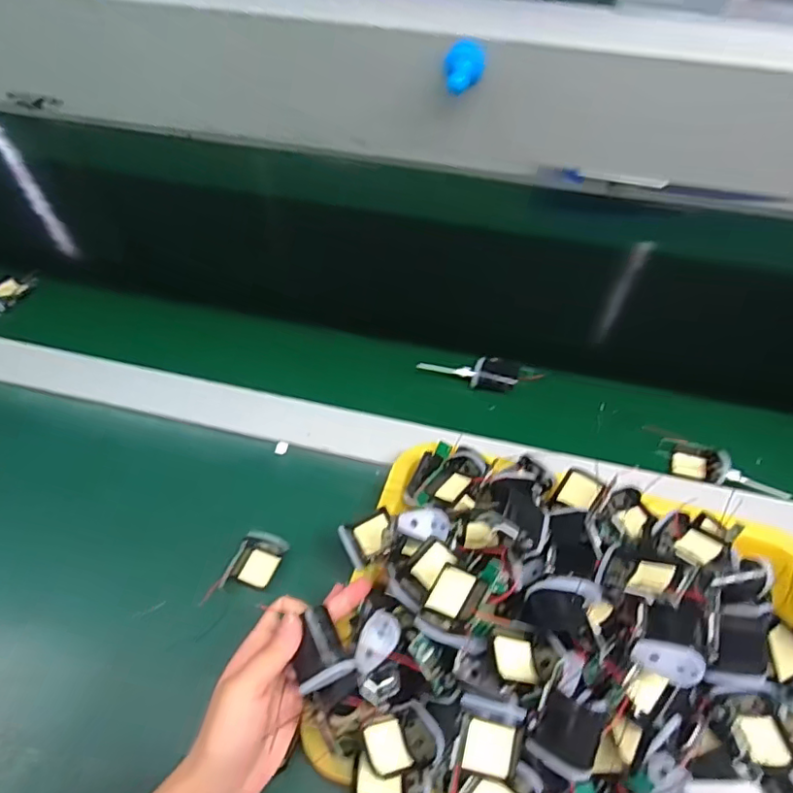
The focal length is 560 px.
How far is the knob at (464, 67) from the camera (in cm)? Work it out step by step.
Endpoints: (461, 39), (461, 94)
Actual span ≈ 2.7 cm
Apparent span = 94 - 39 = 55 px
Depth = focal length * actual span / apparent span = 560 * 2.7 / 55 = 27.5 cm
